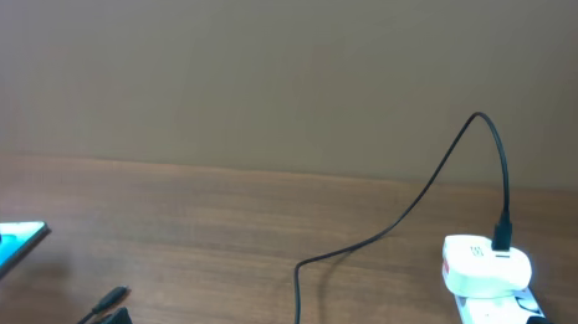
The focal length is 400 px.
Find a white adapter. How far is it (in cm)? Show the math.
Pixel: (486, 273)
Endpoints: (443, 266), (530, 266)
Apparent span = 530 − 443 = 87 px
Actual span ≈ 7.0 cm
Distance = focal length × actual span ÷ apparent span = 400 × 7.0 ÷ 87 = 32.2 cm
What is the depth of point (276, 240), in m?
0.47
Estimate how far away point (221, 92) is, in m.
0.62
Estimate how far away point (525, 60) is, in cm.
52.8
